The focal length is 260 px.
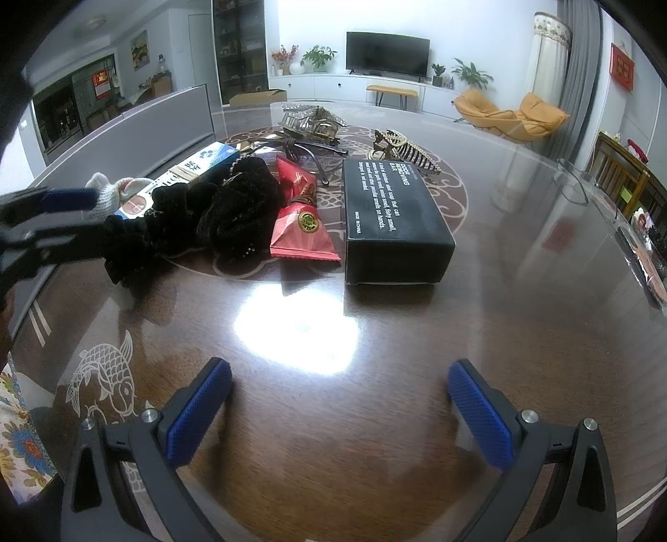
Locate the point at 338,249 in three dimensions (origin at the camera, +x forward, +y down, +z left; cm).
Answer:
(18.5, -2.8, -0.1)

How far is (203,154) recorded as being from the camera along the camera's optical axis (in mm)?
252

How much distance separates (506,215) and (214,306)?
288mm

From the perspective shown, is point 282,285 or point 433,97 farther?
point 433,97

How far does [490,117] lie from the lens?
54.11 inches

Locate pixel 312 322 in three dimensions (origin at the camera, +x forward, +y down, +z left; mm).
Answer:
(149, 20, 14)

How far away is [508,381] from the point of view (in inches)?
4.81

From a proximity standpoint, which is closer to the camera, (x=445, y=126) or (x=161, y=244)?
(x=161, y=244)

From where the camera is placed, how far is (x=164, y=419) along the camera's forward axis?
0.064 meters

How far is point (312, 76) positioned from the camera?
92.70 inches

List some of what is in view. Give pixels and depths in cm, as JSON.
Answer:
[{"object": "black box", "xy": [392, 217], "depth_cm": 14.8}, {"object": "red foil packet", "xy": [302, 217], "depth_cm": 17.6}, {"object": "glossy dark counter", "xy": [417, 342], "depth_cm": 14.1}]

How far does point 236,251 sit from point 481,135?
1.825 ft

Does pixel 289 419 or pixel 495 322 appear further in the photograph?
pixel 495 322

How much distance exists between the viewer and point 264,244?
0.599 ft

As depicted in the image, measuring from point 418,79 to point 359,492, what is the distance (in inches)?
131.95

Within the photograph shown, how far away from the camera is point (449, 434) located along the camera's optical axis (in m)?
0.107

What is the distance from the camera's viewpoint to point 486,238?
200mm
